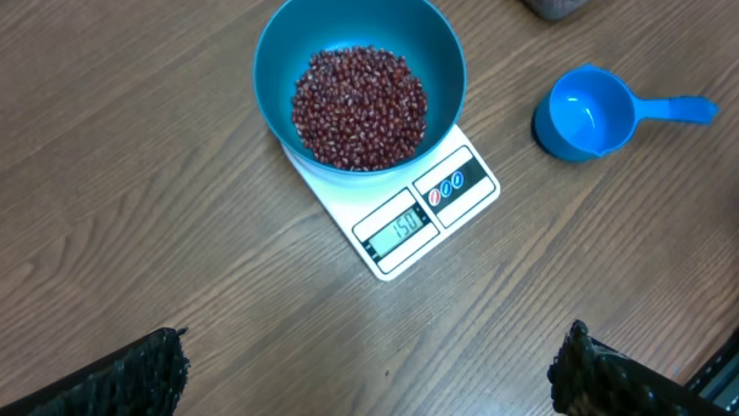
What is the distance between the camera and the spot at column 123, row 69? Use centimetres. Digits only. 40.8
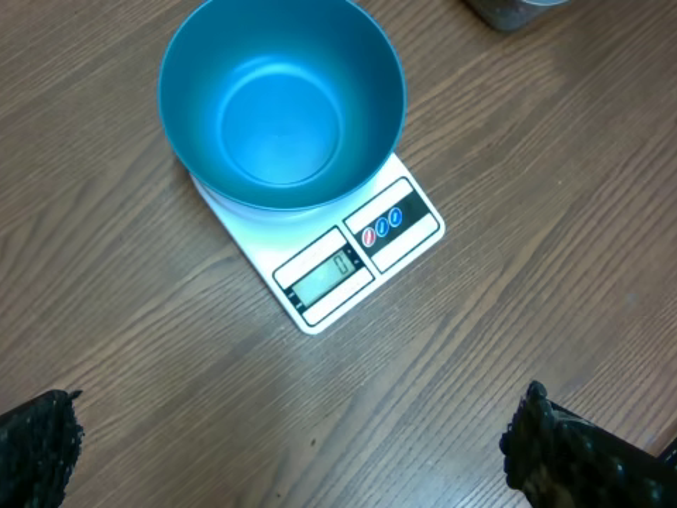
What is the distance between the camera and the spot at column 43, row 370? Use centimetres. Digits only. 34.6
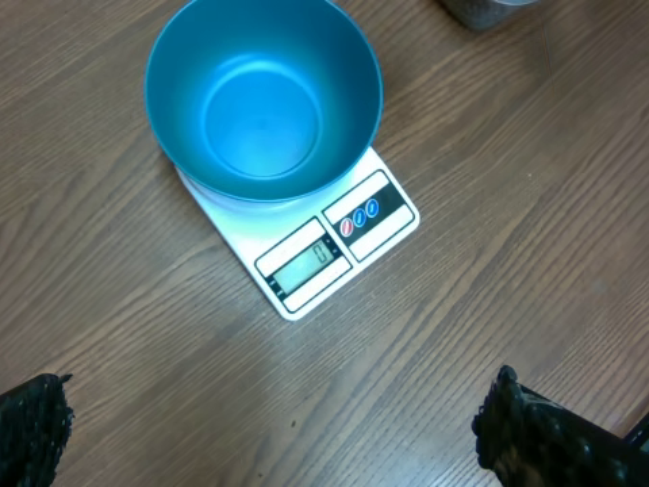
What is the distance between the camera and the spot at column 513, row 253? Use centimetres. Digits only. 42.5
